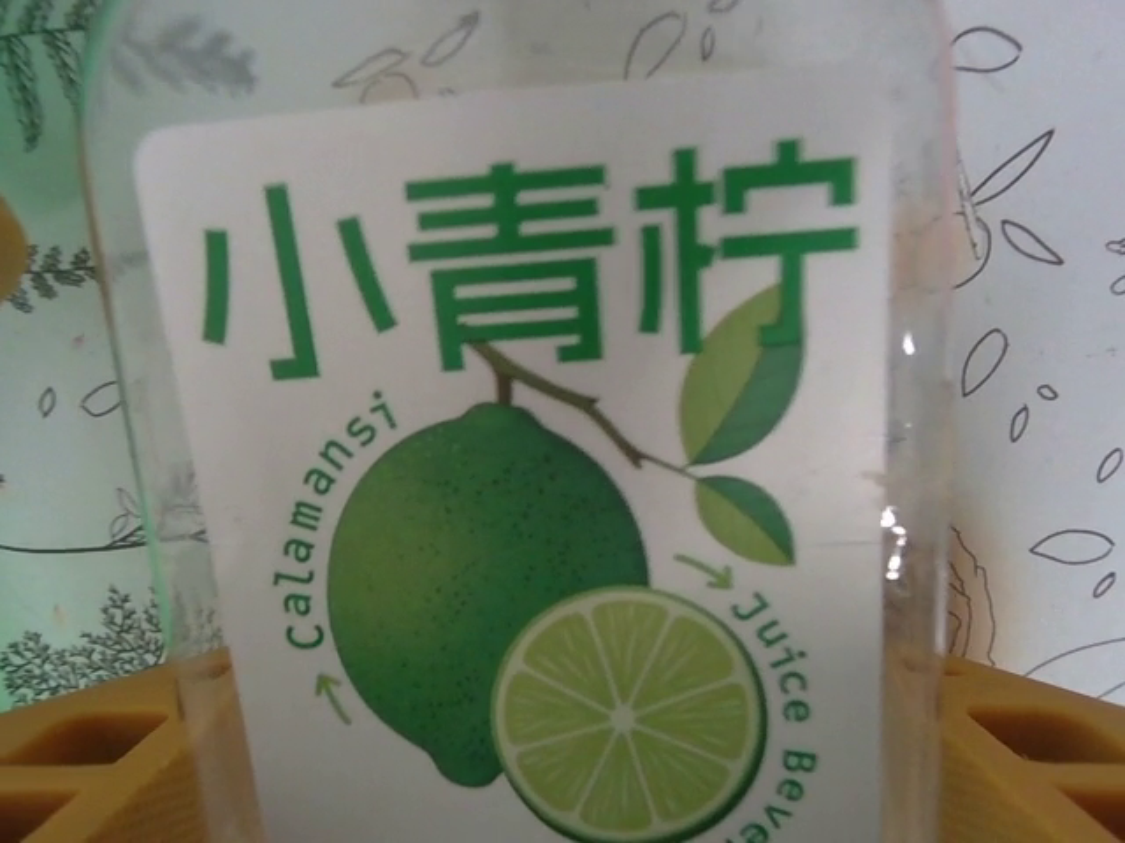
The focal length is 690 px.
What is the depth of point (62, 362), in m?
0.097
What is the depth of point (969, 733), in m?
0.065
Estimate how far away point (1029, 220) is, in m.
0.083
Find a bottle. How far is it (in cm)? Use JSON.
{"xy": [533, 360], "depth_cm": 5.5}
